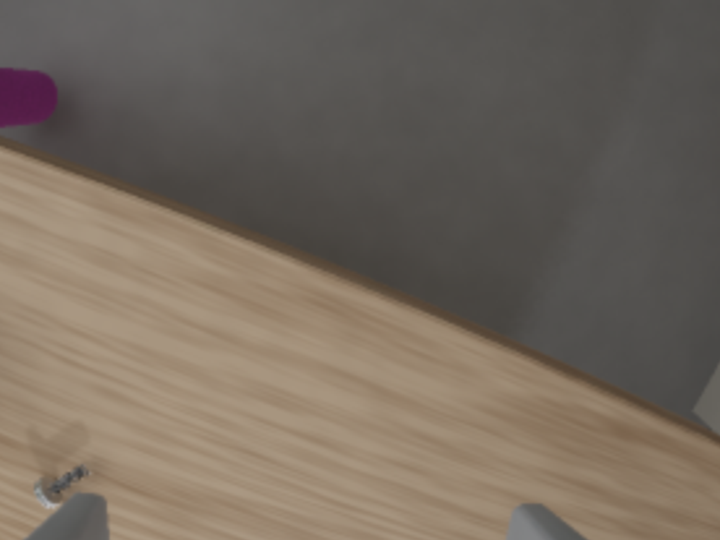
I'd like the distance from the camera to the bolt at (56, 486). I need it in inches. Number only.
13.3
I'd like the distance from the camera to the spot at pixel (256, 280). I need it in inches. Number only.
13.0
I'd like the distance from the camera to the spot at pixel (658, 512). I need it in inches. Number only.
15.2
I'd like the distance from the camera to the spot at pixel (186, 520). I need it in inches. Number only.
14.2
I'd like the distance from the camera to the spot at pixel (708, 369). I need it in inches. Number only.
45.8
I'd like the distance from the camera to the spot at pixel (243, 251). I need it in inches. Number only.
12.8
